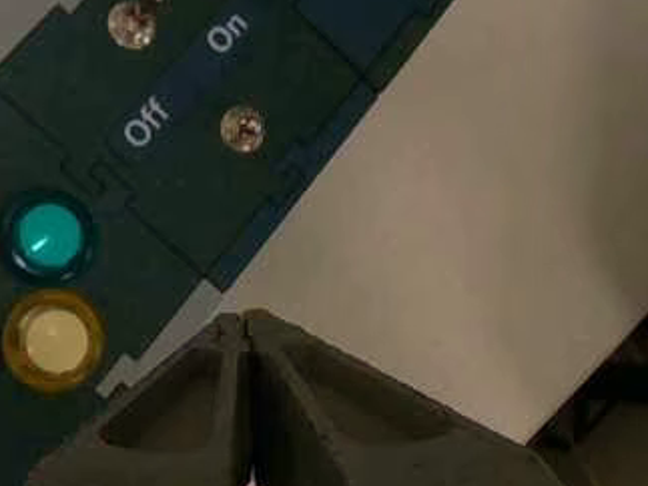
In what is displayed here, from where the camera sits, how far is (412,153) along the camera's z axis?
0.441 meters

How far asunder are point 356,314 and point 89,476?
1.118 feet

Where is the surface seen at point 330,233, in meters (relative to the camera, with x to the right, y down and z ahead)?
(0.001, -0.005, 0.417)

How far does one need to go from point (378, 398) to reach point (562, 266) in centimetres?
39.2

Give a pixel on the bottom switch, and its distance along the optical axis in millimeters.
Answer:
[241,129], 310 millimeters

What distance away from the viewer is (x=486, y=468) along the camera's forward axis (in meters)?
0.088

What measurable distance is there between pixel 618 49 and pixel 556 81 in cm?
4.9

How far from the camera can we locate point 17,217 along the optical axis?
26.7 cm

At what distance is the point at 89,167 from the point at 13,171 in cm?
2.6

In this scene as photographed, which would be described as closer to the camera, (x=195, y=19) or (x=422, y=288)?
(x=195, y=19)

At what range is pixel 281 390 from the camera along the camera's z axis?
0.369ft

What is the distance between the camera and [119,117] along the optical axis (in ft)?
0.954

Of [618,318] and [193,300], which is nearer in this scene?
[193,300]

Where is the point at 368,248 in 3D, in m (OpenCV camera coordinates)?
(0.019, 0.002, 0.426)

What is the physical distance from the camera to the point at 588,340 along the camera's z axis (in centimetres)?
48.4

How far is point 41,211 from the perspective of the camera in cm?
26.8

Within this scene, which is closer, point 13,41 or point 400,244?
point 13,41

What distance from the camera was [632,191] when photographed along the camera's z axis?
0.504 m
